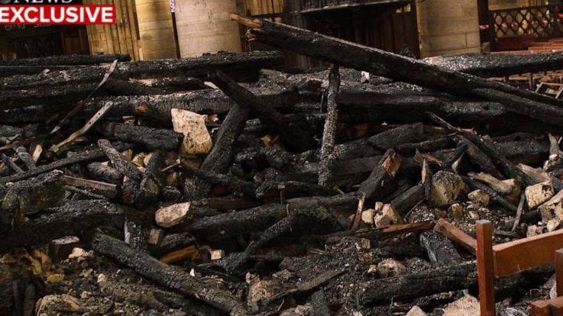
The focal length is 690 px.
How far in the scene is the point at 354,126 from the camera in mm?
7608

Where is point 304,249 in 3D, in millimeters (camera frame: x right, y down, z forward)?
(190, 763, 5667)

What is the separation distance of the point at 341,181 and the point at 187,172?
4.76ft

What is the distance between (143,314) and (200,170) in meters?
1.95

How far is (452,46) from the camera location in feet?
46.6

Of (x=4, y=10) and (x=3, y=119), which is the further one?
(x=4, y=10)

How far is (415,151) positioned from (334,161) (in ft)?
3.00

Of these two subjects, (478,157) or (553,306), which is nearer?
(553,306)

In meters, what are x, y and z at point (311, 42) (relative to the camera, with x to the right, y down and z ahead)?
(0.30, -1.16, 6.88)

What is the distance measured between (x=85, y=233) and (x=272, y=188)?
159cm

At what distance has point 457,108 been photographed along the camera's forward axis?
7.54 m

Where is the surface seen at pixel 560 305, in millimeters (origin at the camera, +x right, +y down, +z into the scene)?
(985, 522, 2374)

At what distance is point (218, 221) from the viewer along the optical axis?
5.72 meters

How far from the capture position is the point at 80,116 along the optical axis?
7803 mm

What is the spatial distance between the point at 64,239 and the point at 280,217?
1.74m

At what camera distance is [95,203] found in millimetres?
5682

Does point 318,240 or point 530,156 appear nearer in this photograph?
point 318,240

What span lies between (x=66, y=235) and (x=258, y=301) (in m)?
1.71

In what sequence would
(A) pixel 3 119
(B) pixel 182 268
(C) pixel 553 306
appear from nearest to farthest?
1. (C) pixel 553 306
2. (B) pixel 182 268
3. (A) pixel 3 119

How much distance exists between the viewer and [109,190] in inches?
231

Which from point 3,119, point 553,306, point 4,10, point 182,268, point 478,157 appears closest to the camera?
point 553,306

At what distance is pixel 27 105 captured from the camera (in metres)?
7.74

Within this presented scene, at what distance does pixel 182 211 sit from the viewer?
574 centimetres
